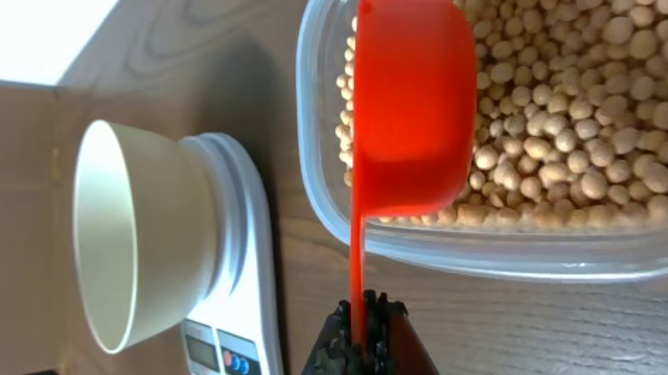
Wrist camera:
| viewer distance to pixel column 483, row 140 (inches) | 6.0 |
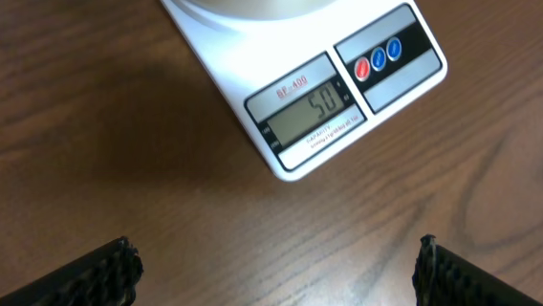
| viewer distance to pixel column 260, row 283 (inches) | 8.1 |
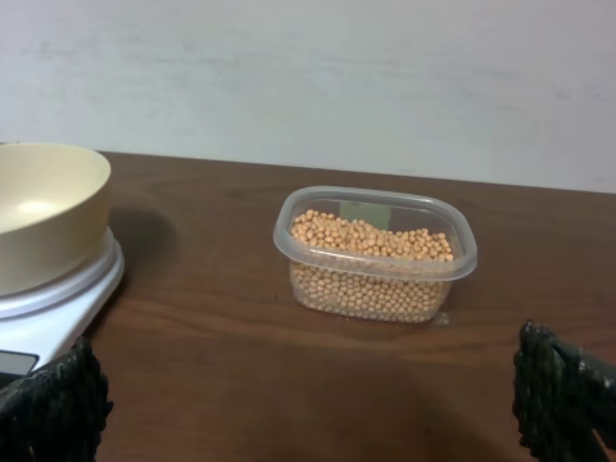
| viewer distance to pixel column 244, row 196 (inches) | 20.8 |
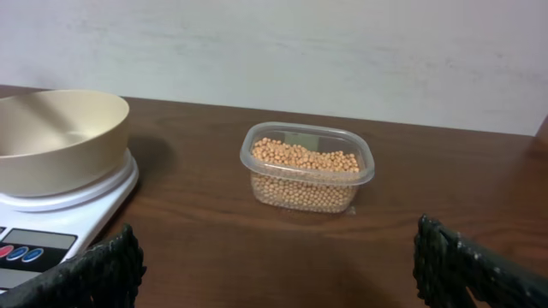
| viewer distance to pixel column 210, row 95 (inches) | 24.0 |
